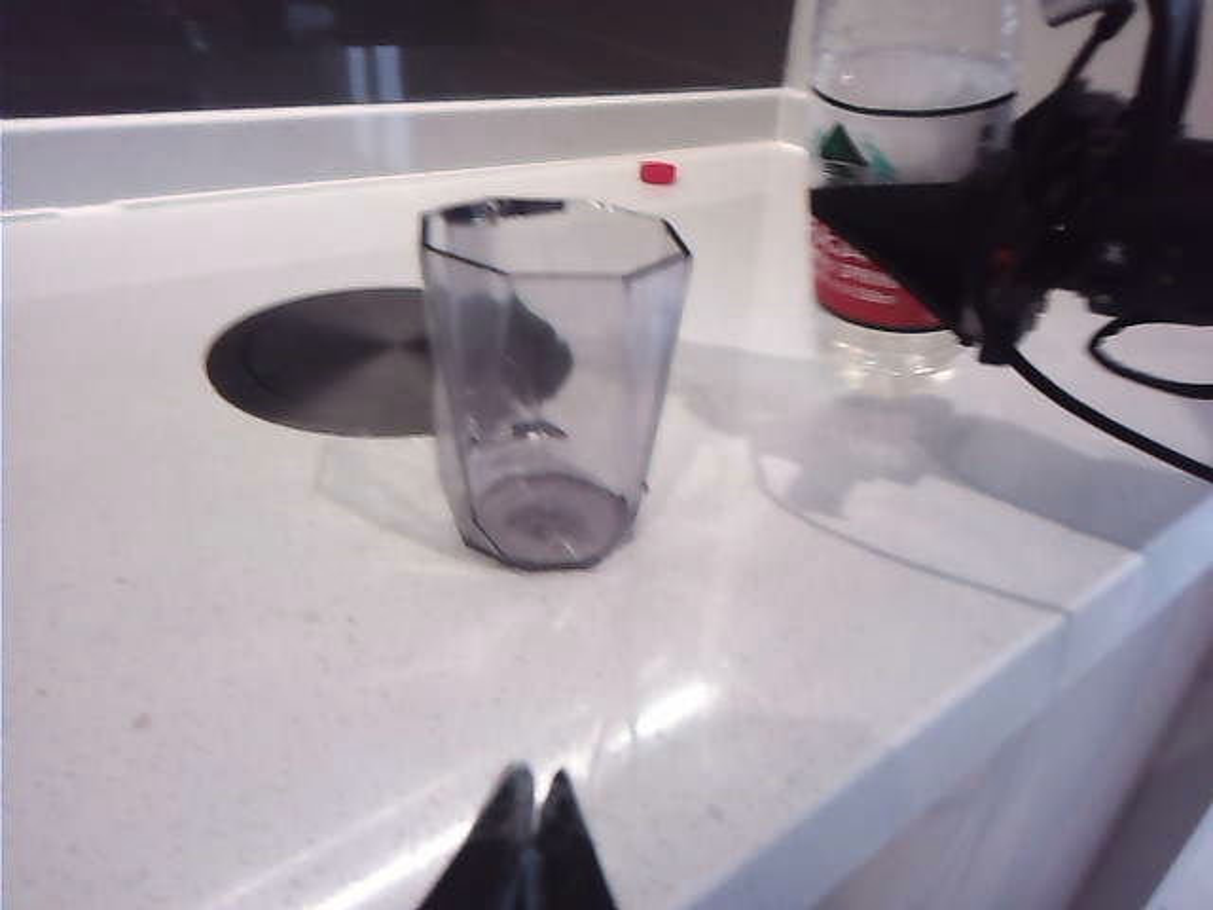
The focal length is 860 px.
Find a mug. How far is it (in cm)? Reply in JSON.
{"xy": [550, 382], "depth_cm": 24.9}
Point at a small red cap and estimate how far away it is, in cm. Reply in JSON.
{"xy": [658, 171], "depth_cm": 77.1}
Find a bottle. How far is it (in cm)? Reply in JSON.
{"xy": [882, 287], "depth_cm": 34.5}
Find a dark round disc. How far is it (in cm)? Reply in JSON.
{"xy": [334, 361], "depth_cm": 40.2}
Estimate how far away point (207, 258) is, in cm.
50.8
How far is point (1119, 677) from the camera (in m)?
0.358
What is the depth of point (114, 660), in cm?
23.6
